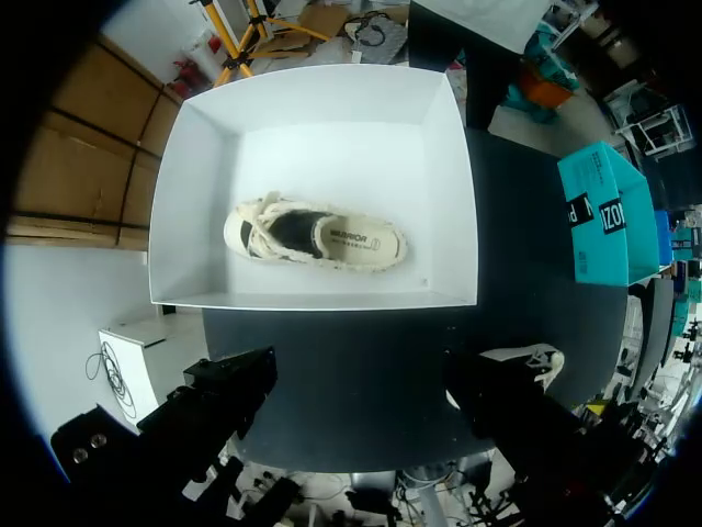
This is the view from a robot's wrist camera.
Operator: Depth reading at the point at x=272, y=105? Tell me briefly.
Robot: It's 278 millimeters away.
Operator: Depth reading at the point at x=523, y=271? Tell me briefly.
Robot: It's 353 millimeters away.
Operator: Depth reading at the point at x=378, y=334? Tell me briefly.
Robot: It's 345 millimeters away.
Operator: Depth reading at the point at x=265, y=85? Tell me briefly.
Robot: It's 228 millimeters away.
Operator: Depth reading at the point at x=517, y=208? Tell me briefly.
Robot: It's 351 millimeters away.
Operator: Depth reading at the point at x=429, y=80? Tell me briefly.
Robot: It's 228 millimeters away.
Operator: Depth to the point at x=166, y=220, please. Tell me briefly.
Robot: Estimated at 229 millimeters.
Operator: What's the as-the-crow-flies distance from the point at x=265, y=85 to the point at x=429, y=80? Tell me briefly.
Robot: Around 230 millimeters.
